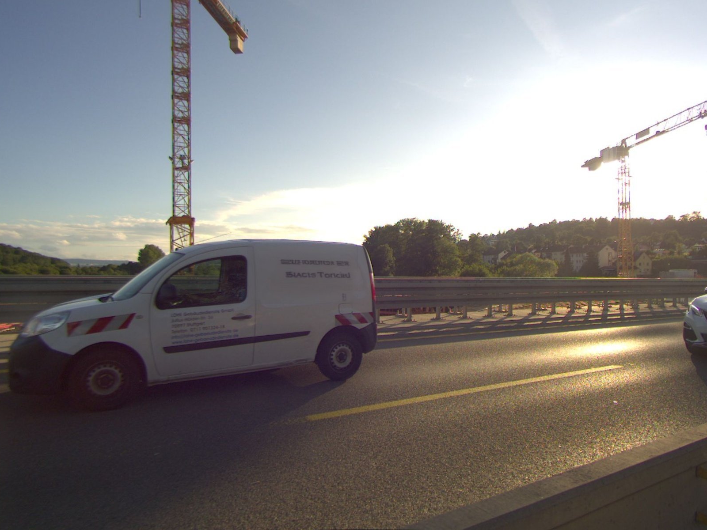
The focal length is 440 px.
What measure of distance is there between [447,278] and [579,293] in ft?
19.3

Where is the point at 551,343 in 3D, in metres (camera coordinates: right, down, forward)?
(3.82, 1.47, 8.26)

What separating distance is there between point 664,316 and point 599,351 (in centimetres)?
803

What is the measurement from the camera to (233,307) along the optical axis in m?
5.14

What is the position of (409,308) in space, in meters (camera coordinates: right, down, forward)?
(0.81, 0.61, 6.28)

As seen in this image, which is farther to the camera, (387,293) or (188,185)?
(188,185)

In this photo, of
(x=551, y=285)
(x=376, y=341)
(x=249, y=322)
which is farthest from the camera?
(x=551, y=285)

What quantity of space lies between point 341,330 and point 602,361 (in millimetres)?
4413

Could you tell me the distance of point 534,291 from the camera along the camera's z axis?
1380 centimetres

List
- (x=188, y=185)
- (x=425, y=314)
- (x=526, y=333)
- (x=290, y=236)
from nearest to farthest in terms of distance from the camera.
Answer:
(x=290, y=236) → (x=425, y=314) → (x=526, y=333) → (x=188, y=185)

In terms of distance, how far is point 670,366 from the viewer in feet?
21.5

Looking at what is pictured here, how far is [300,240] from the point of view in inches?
234

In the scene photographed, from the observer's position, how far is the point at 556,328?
34.1ft

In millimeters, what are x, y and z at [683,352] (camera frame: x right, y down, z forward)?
(5915, 1517, 7556)

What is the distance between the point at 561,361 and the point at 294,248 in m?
4.57

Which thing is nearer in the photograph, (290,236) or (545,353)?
(290,236)

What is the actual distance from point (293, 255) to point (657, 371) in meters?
5.53

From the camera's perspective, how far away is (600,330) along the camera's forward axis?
1023 cm

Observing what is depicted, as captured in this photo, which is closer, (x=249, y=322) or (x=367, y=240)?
(x=249, y=322)

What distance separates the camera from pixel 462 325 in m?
10.7

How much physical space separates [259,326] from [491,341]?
513cm

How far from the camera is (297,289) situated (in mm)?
5552

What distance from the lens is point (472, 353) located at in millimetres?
7391
